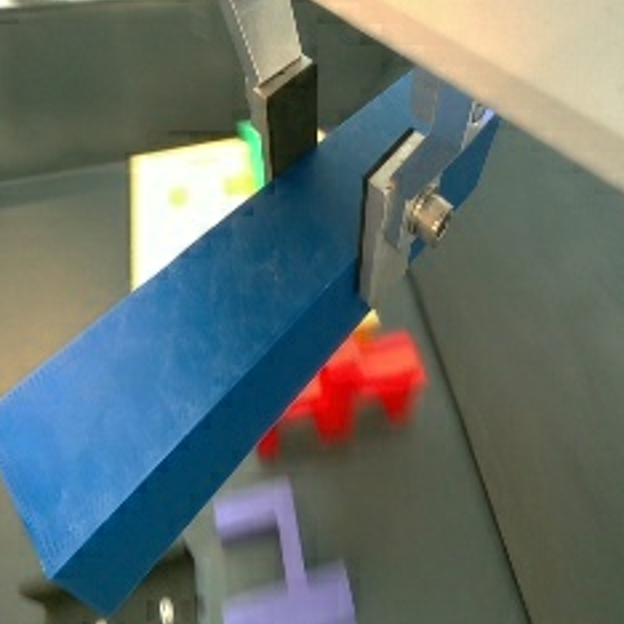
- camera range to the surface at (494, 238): 43.5cm
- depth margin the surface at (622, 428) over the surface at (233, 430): 20.9cm
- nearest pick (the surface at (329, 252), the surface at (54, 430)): the surface at (54, 430)
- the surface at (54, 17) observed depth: 48.2cm
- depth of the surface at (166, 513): 10.8cm
